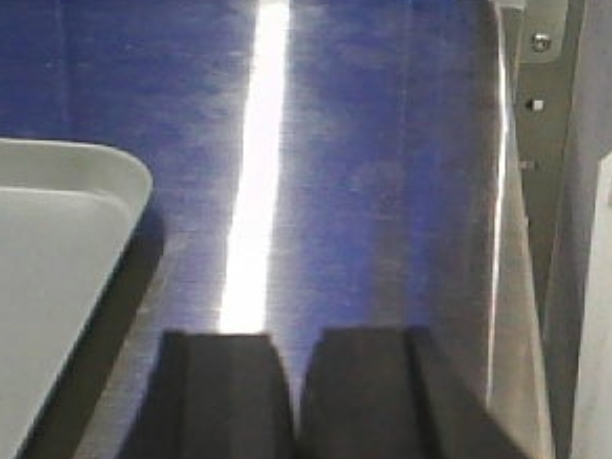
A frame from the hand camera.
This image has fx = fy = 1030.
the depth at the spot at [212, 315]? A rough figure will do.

13 inches

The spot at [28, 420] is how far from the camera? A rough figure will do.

11 inches

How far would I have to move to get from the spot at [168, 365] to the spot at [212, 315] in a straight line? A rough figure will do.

8 inches

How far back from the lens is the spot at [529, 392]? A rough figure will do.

12 inches

